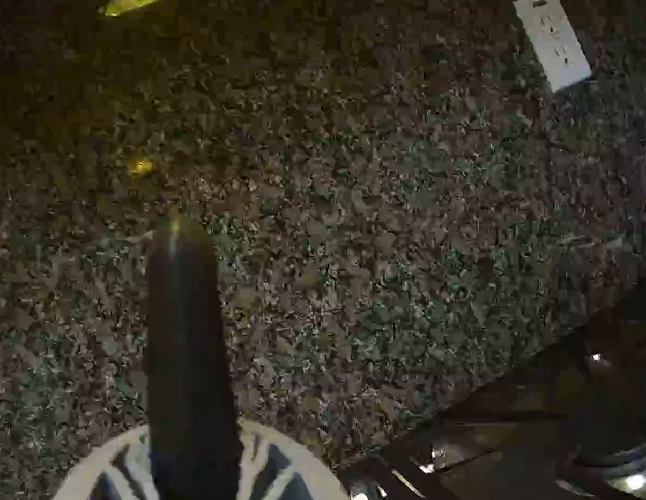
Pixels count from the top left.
**I need to know which of the surface at (73, 169) and the surface at (329, 440) is farther from the camera.**
surface at (329, 440)

**Distance of the surface at (453, 494) from the lens? I need it in cm. Digits only.**
36.5

**Estimate the camera's range to the surface at (395, 110). I need it in cm. Digits only.**
55.5

**which one is more distant the surface at (400, 363) or the surface at (126, 291)**
surface at (400, 363)

**camera to the surface at (255, 285) distance pls
I need it in cm. Digits only.**
49.6

**I'm wondering how far the surface at (400, 363) is from the surface at (126, 291). I need it in cm. Digits only.**
28.4

